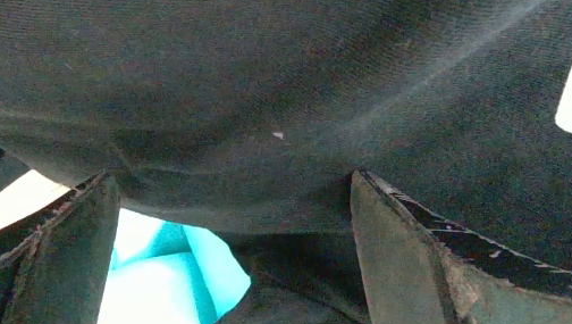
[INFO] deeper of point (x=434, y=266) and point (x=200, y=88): Point (x=200, y=88).
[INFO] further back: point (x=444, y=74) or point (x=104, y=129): Point (x=104, y=129).
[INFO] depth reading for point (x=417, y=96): 117 millimetres.
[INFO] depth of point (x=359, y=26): 105 millimetres.
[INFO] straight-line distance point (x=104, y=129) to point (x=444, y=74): 104 millimetres.
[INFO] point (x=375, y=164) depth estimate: 136 millimetres.
